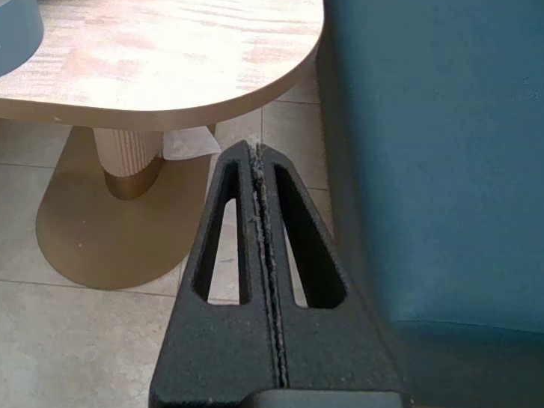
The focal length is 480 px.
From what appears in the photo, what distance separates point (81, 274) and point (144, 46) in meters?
0.79

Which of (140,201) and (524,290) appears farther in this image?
(140,201)

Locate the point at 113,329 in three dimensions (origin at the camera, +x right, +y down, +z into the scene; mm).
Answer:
(-323, 253, 955)

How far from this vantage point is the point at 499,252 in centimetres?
66.0

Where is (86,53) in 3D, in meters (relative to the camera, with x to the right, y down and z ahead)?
(-0.142, -0.115, 0.349)

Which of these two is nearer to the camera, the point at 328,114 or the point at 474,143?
the point at 474,143

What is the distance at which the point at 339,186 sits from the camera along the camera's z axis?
915 millimetres

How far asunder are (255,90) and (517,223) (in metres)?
0.49

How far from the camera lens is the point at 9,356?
0.89m

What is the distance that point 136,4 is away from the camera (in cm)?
39.6

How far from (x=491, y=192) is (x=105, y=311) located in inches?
29.03

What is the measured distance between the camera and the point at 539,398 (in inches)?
30.53

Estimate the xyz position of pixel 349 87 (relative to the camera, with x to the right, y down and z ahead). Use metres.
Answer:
(0.133, -0.207, 0.874)

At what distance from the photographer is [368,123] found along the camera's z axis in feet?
2.63

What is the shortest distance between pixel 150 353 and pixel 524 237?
674mm

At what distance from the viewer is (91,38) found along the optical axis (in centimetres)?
36.2

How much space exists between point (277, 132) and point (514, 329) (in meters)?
0.86

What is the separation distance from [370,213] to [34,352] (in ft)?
2.27

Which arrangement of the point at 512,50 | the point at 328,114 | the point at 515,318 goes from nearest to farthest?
the point at 515,318
the point at 512,50
the point at 328,114

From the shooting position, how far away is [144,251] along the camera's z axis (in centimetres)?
107.7

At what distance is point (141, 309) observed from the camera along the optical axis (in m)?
0.99

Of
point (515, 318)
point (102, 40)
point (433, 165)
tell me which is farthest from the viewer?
point (433, 165)

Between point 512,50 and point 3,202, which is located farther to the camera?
point 3,202
